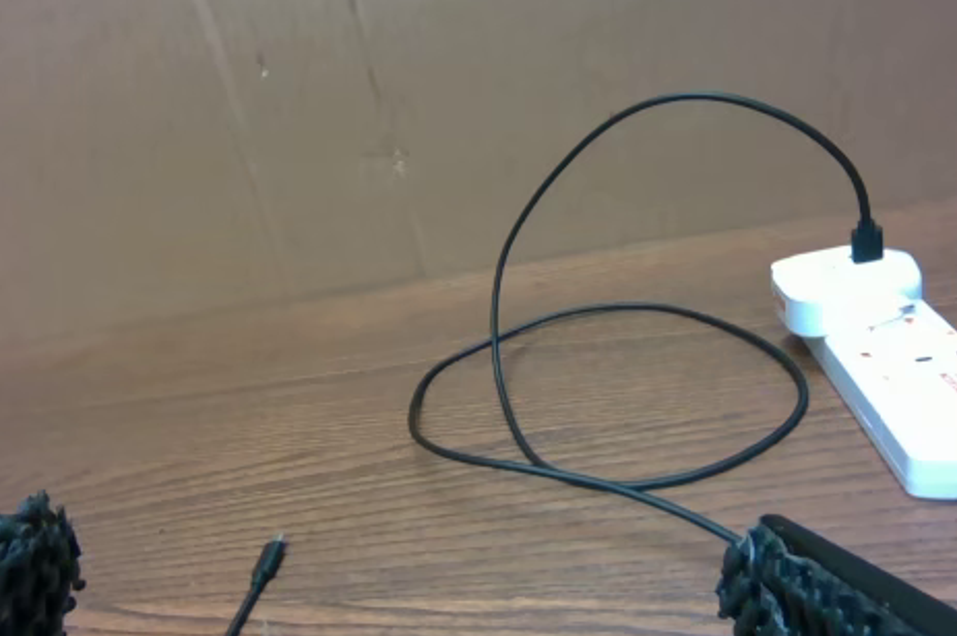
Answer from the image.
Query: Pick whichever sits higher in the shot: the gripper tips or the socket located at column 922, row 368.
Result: The socket located at column 922, row 368 is higher in the shot.
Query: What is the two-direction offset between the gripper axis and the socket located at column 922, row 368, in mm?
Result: You'd move 248 mm right and 97 mm down.
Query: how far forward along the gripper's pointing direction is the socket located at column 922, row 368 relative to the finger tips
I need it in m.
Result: 0.216 m.
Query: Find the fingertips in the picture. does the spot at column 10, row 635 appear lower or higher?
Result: In the picture, the spot at column 10, row 635 appears lower than the fingertips.
